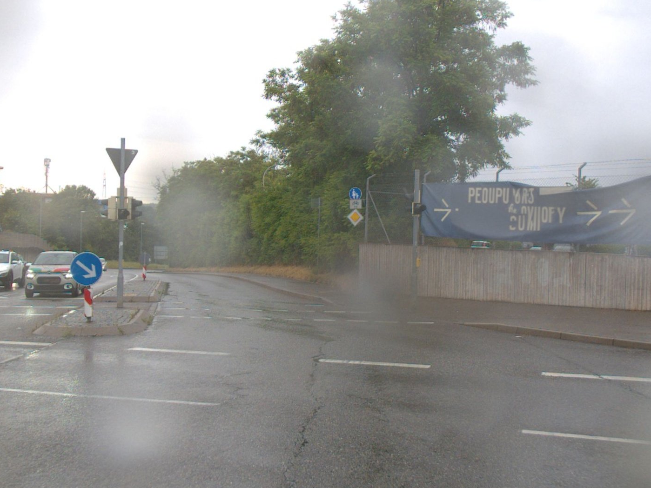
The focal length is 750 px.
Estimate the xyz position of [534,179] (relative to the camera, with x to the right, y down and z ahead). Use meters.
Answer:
(5.41, -1.59, 19.63)

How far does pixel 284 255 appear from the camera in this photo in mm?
46197

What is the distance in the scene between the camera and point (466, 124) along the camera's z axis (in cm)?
2663

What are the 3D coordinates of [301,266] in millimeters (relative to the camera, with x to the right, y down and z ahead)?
(-1259, 1170, 40094)

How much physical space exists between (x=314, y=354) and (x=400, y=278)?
12.3 m

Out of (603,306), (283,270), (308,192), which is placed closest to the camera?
(603,306)

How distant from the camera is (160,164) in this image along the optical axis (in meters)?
14.1

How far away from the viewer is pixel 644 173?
17.4 meters

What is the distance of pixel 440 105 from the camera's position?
24770mm

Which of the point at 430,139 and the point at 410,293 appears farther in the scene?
the point at 430,139

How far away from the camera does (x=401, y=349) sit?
11495mm

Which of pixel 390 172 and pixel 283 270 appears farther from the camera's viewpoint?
pixel 283 270

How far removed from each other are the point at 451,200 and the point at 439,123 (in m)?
8.01

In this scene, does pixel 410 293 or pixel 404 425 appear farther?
pixel 410 293

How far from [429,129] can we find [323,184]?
328 inches

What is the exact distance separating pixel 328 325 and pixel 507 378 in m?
6.19

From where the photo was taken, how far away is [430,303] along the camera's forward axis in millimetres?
19824

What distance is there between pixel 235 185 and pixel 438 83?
50.7m

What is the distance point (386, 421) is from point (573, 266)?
12.7 meters

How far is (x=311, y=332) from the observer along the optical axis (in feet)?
44.8

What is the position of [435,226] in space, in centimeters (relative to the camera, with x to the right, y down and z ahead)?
(320, -50, 2211)

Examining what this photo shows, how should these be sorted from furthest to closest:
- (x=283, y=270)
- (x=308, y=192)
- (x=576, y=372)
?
(x=283, y=270), (x=308, y=192), (x=576, y=372)

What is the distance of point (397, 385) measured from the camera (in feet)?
28.1
